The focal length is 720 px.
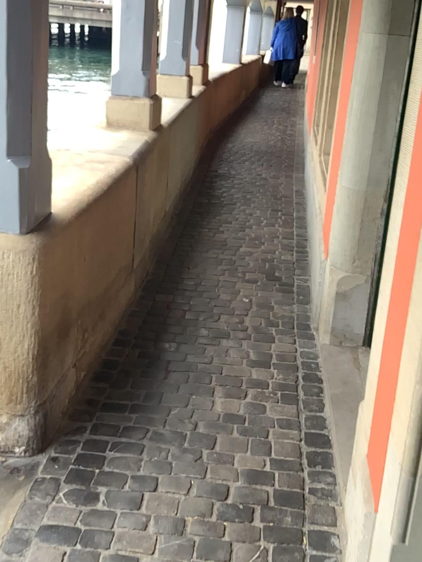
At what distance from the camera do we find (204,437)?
254cm

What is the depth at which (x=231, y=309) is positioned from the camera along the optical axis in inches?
143

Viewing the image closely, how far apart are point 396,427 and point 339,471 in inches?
33.4

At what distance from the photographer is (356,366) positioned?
2982mm

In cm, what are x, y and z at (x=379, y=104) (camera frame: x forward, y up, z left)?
(286, 71, -68)

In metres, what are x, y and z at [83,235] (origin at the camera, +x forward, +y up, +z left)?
(2.62, 0.17, 0.46)

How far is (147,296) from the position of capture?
12.3ft

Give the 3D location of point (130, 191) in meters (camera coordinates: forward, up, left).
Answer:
(3.37, 0.42, 0.38)

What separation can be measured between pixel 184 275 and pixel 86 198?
1482mm

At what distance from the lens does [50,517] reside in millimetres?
2107

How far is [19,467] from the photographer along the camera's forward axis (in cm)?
232

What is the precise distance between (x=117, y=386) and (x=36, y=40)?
4.54 feet

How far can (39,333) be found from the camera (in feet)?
7.70

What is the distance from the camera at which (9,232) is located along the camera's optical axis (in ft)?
6.91

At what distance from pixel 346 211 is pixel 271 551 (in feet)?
5.07

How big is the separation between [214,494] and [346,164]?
156 centimetres

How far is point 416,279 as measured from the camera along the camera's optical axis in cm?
139
